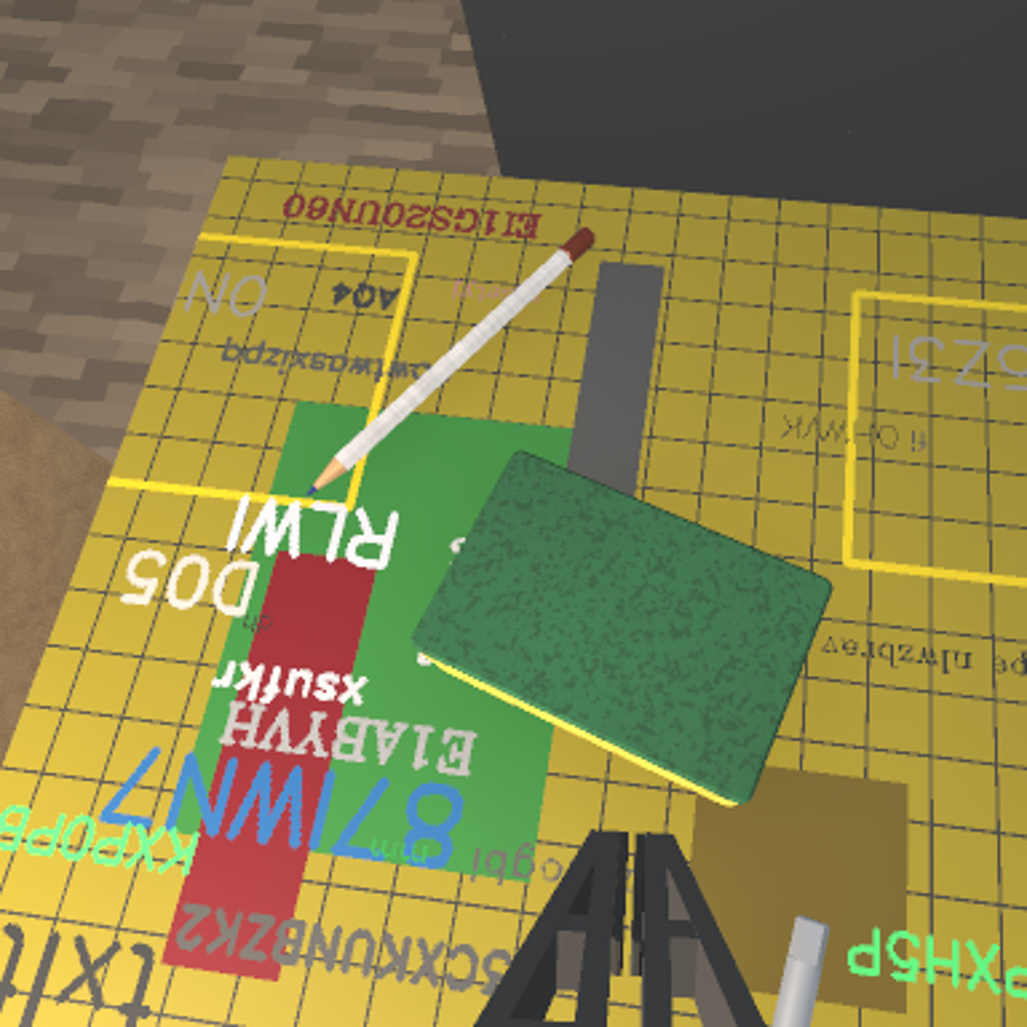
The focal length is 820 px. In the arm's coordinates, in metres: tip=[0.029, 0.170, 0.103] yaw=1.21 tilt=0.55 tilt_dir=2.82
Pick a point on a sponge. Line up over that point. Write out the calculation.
Sponge: at (627, 627)
Going straight down, the gripper lands at: (641, 834)
Offset right in the picture ≈ -0.006 m
Offset up in the picture ≈ 0.052 m
Picture right, in the arm's axes = (cos(yaw), sin(yaw)) = (cos(1.21), sin(1.21)) = (0.353, 0.936)
Picture up, in the arm's axes = (-sin(yaw), cos(yaw)) = (-0.936, 0.353)
Move = offset right * picture right + offset up * picture up = -0.006 * (0.353, 0.936) + 0.052 * (-0.936, 0.353) = (-0.051, 0.013) m
Target = tip + move = (0.029, 0.170) + (-0.051, 0.013) = (-0.022, 0.183) m
Length of the move = sqrt((-0.051)^2 + 0.013^2) = 0.053 m
Lined up before moving (within 0.02 m)? 0.053 >= 0.02, so no
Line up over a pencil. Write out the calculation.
Pencil: at (455, 357)
Going straight down, the gripper lands at: (641, 834)
Offset right in the picture ≈ -0.073 m
Offset up in the picture ≈ 0.153 m
Picture right, in the arm's axes = (cos(yaw), sin(yaw)) = (cos(1.21), sin(1.21)) = (0.353, 0.936)
Picture up, in the arm's axes = (-sin(yaw), cos(yaw)) = (-0.936, 0.353)
Move = offset right * picture right + offset up * picture up = -0.073 * (0.353, 0.936) + 0.153 * (-0.936, 0.353) = (-0.169, -0.014) m
Target = tip + move = (0.029, 0.170) + (-0.169, -0.014) = (-0.140, 0.156) m
Length of the move = sqrt((-0.169)^2 + (-0.014)^2) = 0.170 m
Lined up before moving (within 0.02 m)? 0.170 >= 0.02, so no
